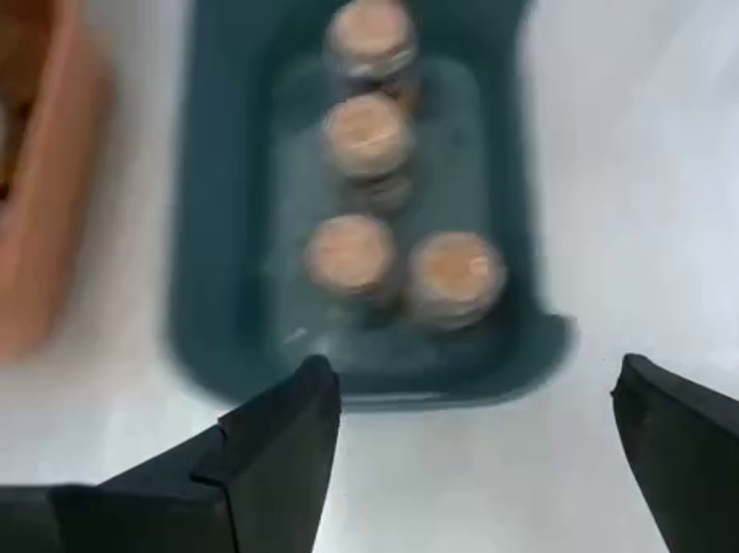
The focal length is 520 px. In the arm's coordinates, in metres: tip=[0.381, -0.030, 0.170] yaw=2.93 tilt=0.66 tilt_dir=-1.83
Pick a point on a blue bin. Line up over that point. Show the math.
Blue bin: at (231, 209)
Going straight down, the gripper lands at: (439, 425)
Error right in the picture ≈ -0.087 m
Error up in the picture ≈ 0.082 m
Picture right, in the arm's axes = (cos(yaw), sin(yaw)) = (cos(2.93), sin(2.93)) = (-0.978, 0.210)
Picture up, in the arm's axes = (-sin(yaw), cos(yaw)) = (-0.210, -0.978)
Move = error right · picture right + error up · picture up = -0.087 · (-0.978, 0.210) + 0.082 · (-0.210, -0.978) = (0.068, -0.098) m
Target = tip + move = (0.381, -0.030) + (0.068, -0.098) = (0.449, -0.128) m
Distance to move = √(0.068² + (-0.098)²) = 0.119 m
Lined up before the move (within 0.02 m)? 0.119 ≥ 0.02, so no
